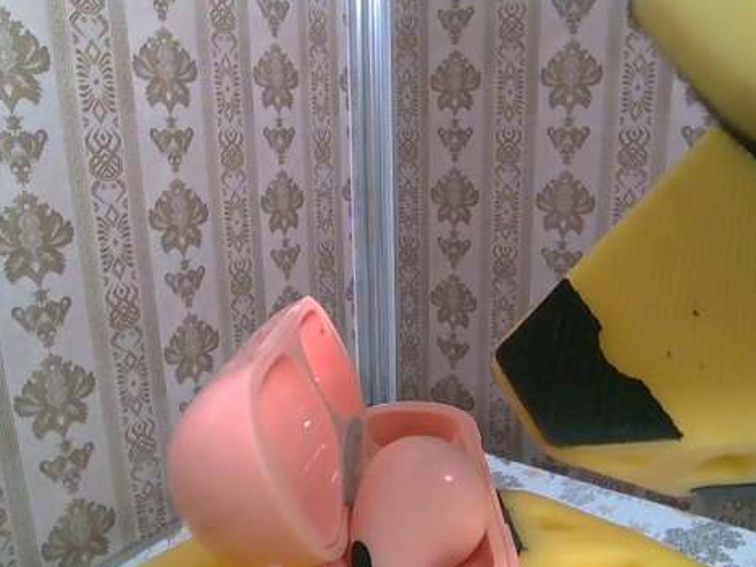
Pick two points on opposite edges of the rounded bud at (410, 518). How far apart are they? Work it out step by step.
Real size ≈ 1.6 cm
Endpoints: (354, 506), (485, 534)
Size in the image = √((485 − 354)² + (534 − 506)²) = 134 px
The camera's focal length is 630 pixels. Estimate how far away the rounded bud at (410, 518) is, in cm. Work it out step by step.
Depth = focal length × real size ÷ size in the image = 630 × 1.6 ÷ 134 = 7.5 cm
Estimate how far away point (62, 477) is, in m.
0.54
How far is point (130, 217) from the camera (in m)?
0.56
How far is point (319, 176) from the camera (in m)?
0.77
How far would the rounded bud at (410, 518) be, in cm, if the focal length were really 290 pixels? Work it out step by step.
Depth = focal length × real size ÷ size in the image = 290 × 1.6 ÷ 134 = 3.5 cm
